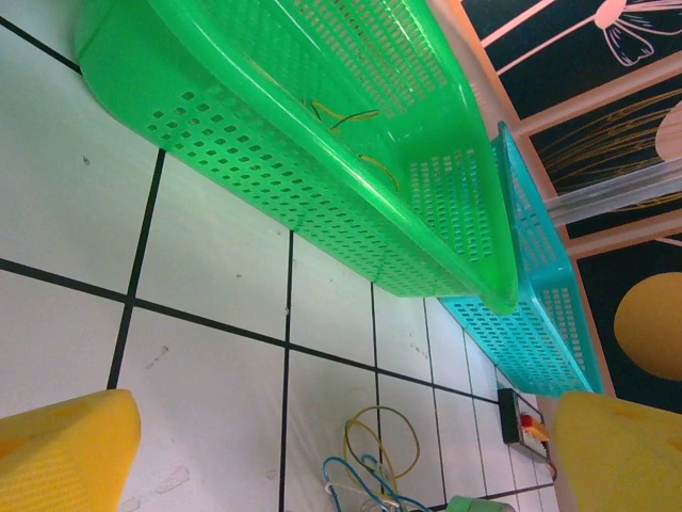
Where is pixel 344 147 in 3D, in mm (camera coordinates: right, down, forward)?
(2, -45, 171)

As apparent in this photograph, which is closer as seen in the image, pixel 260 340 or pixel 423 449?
pixel 260 340

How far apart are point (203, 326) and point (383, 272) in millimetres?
146

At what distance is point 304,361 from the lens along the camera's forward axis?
26.3cm

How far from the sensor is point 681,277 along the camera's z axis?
693mm

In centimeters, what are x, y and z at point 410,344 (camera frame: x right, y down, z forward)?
(6.6, 7.8, 38.6)

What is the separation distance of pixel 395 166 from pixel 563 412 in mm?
387

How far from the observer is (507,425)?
1.703 feet

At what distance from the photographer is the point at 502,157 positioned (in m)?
0.47

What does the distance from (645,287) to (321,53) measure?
0.68 m

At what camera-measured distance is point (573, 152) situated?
2.310 feet

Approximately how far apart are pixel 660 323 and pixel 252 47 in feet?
2.47

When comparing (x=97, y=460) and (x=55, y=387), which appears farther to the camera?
(x=55, y=387)

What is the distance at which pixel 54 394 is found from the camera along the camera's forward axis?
0.494 feet

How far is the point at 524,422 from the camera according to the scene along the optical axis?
0.54 m

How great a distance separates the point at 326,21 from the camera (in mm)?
364

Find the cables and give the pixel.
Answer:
(372, 459)
